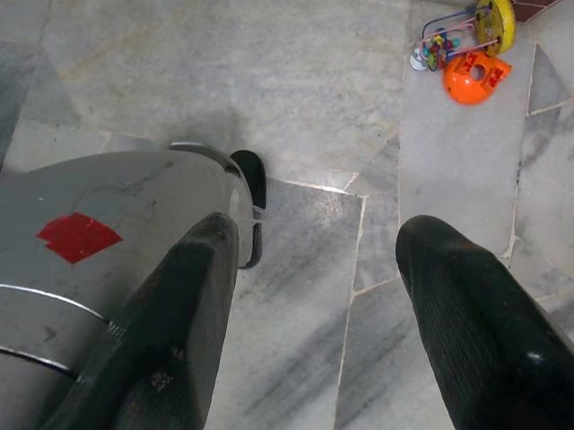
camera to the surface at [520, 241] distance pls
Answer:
60.7 cm
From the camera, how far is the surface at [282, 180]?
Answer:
61.3 cm
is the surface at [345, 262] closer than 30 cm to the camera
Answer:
no
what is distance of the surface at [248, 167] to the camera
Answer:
58.6 cm
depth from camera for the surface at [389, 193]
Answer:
60.7 cm
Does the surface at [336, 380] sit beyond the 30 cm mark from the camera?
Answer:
yes
